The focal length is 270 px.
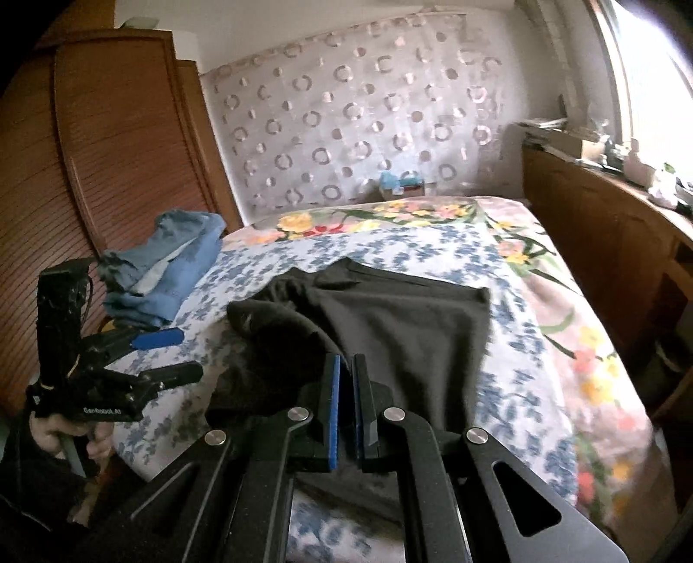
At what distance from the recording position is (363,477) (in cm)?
15.0

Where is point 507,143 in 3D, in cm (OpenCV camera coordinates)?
(117.7, -113.3, 144.2)

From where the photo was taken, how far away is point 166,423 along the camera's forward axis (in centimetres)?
21.5

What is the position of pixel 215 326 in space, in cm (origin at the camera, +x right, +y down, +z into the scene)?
(-18.0, 3.8, 33.9)

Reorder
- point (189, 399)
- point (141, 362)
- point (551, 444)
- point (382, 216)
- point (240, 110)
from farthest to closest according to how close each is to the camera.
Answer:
point (240, 110)
point (382, 216)
point (141, 362)
point (189, 399)
point (551, 444)

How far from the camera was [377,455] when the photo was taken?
6.6cm

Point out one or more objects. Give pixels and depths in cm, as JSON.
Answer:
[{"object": "black pants", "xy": [403, 329], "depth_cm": 25.4}, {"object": "bed", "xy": [511, 390], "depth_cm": 18.0}]

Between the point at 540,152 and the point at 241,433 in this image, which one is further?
the point at 540,152

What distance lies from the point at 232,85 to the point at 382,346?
237.0 centimetres

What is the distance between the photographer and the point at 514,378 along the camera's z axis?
0.187 meters

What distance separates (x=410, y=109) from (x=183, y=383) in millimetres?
2004

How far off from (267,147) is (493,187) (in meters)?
1.781

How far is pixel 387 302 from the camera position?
0.937ft

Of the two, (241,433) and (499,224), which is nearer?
(241,433)

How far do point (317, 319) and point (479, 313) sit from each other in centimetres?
16.8

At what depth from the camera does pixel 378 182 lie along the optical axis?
189.6cm

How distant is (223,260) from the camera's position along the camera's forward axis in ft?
1.723

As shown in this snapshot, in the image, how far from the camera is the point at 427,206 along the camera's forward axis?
3.943 feet
